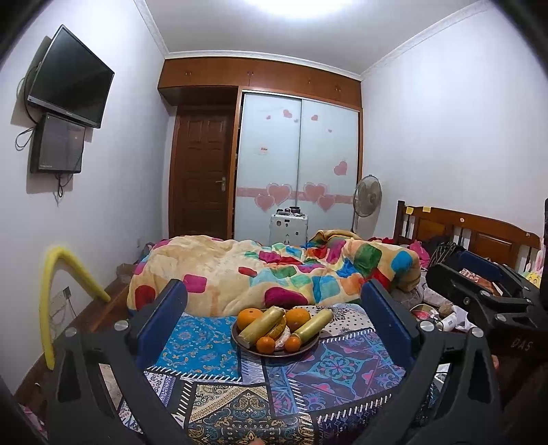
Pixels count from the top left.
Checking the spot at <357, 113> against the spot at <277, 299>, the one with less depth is the spot at <277, 299>.
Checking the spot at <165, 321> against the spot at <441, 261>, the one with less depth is the spot at <165, 321>.
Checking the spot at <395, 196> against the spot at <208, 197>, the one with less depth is the spot at <395, 196>.
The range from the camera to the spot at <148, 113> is 178 cm.
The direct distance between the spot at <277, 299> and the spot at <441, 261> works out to 102 cm.
